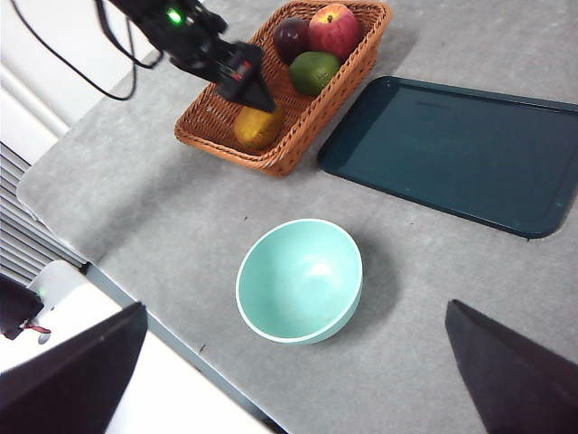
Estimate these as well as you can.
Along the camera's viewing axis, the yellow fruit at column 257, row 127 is fifty-one centimetres out.
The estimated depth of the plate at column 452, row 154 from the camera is forty-four centimetres.
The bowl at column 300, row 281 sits forty-two centimetres from the camera.
